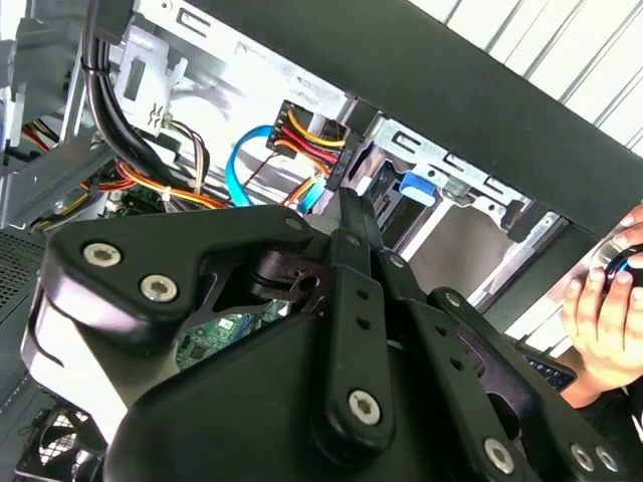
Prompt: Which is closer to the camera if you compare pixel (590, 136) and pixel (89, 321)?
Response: pixel (89, 321)

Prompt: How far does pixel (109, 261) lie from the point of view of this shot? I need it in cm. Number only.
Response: 7.1

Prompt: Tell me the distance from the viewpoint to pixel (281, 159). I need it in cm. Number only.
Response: 34.0

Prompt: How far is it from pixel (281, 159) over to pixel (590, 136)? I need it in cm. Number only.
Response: 23.3

